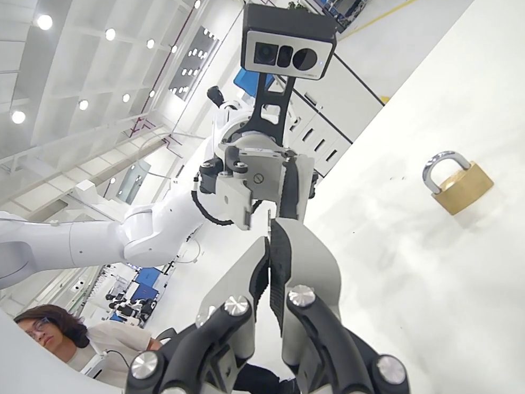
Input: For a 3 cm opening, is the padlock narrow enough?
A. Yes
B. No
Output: B
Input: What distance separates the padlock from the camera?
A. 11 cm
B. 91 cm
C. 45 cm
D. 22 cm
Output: D
